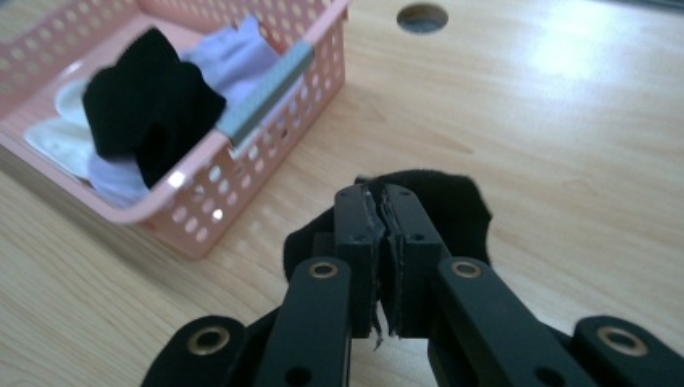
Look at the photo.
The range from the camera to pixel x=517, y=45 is 0.308 m.
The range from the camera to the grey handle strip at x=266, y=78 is 0.200 m.
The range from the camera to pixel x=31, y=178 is 0.293 m.
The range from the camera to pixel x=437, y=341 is 0.073 m.
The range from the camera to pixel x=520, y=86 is 0.285 m.
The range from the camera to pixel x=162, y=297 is 0.230 m.
